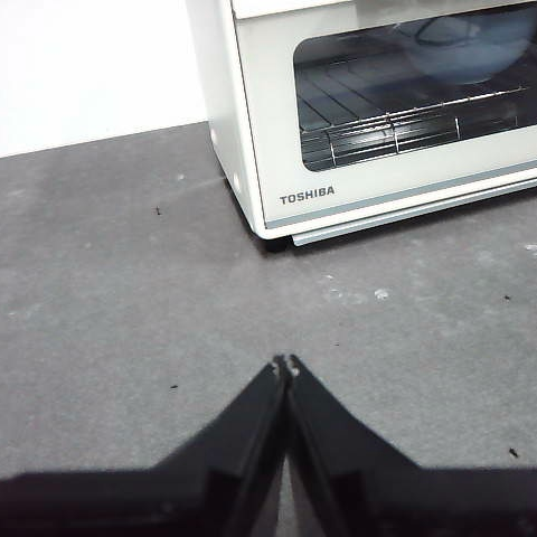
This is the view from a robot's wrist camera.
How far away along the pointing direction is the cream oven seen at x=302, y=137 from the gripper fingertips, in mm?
Approximately 254 mm.

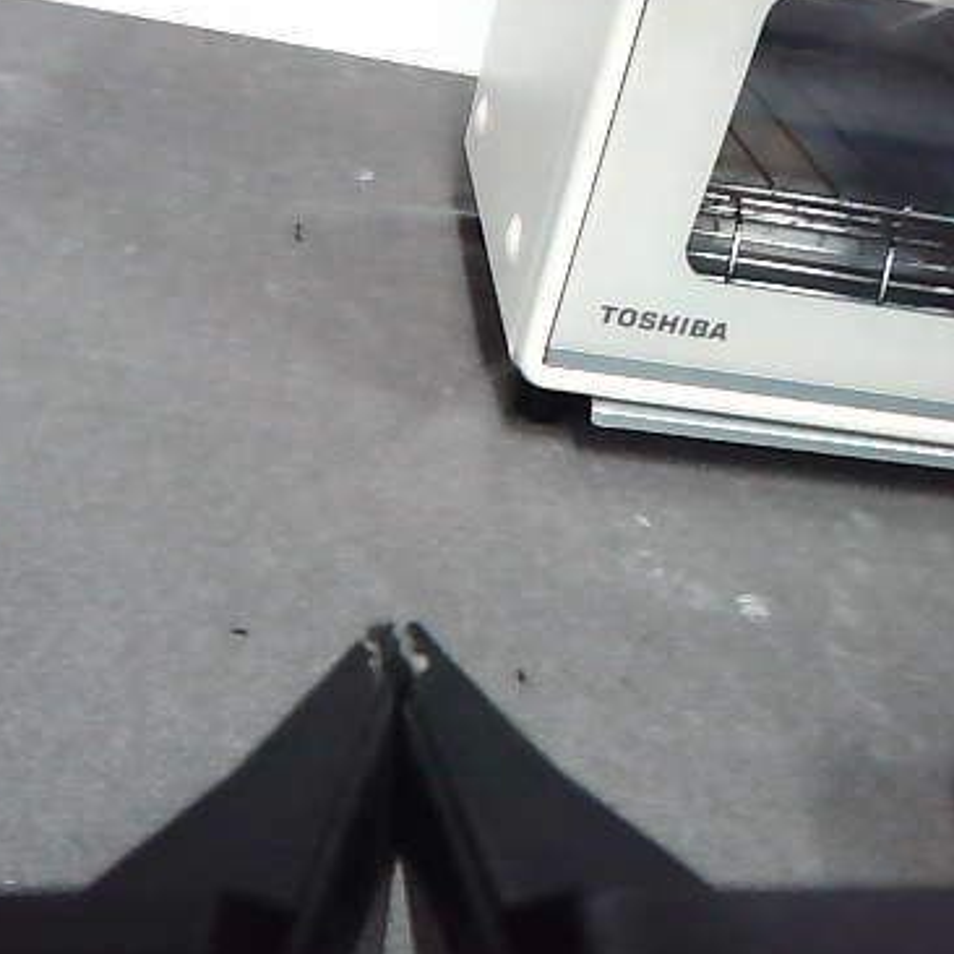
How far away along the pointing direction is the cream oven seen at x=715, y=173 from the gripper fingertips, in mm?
Approximately 242 mm.

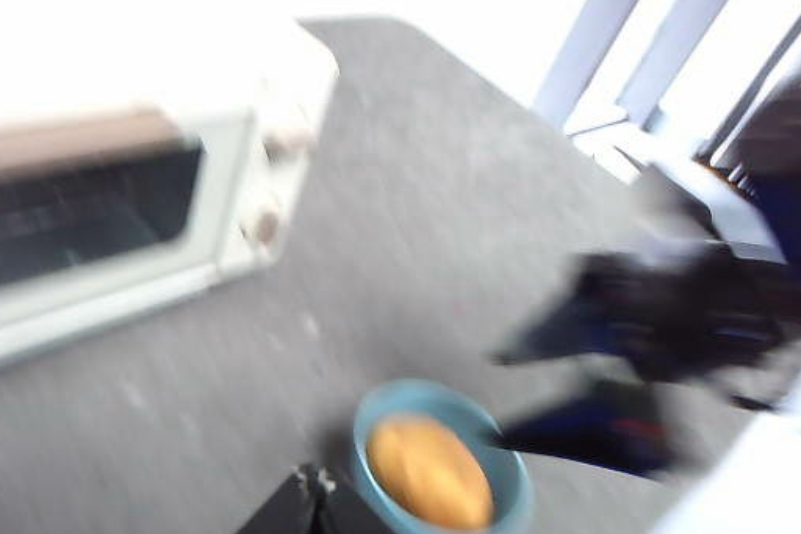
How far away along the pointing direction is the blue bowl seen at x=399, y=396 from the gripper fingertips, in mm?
Approximately 357 mm.

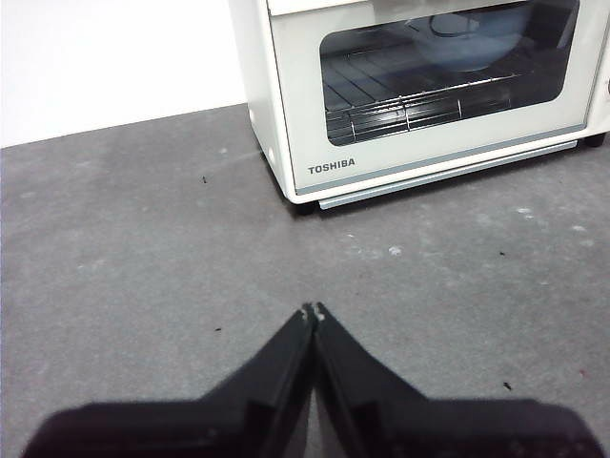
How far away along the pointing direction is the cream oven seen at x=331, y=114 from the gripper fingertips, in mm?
Approximately 255 mm.

